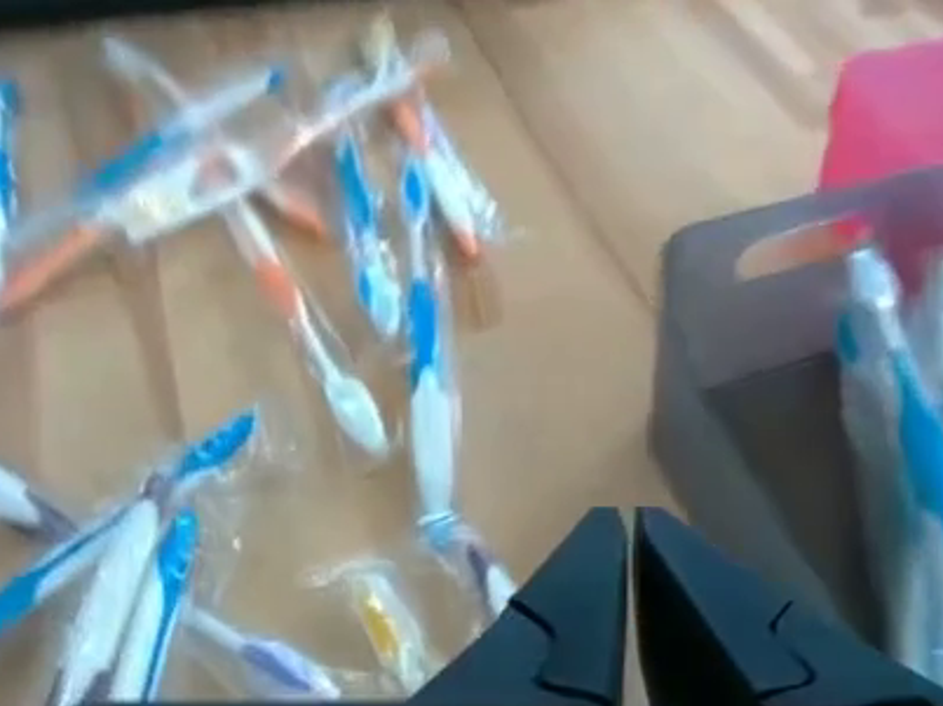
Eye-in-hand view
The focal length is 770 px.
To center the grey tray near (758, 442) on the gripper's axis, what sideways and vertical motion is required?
5.8 cm right, 5.3 cm down
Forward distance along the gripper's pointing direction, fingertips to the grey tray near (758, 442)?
16.6 cm
